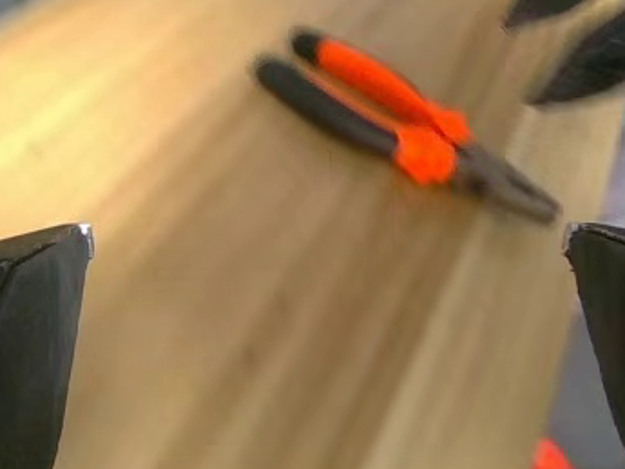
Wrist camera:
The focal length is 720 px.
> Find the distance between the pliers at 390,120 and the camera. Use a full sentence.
The camera is separated from the pliers at 390,120 by 35.7 centimeters.
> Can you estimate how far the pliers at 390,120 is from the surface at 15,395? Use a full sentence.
distance from the surface at 15,395 to the pliers at 390,120 is roughly 30.1 centimeters
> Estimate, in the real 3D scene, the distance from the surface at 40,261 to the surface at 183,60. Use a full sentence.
The distance of the surface at 40,261 from the surface at 183,60 is about 27.6 centimeters.
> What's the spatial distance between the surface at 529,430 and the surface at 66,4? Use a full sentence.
The direct distance between the surface at 529,430 and the surface at 66,4 works out to 28.4 centimeters.
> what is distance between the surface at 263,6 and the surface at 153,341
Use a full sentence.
The surface at 263,6 and the surface at 153,341 are 21.7 centimeters apart.
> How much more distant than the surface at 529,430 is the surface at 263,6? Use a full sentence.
The depth gap between the surface at 529,430 and the farther surface at 263,6 is 11.6 centimeters.
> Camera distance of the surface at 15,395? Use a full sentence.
The depth of the surface at 15,395 is 7.5 centimeters.
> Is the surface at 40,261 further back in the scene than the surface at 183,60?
no
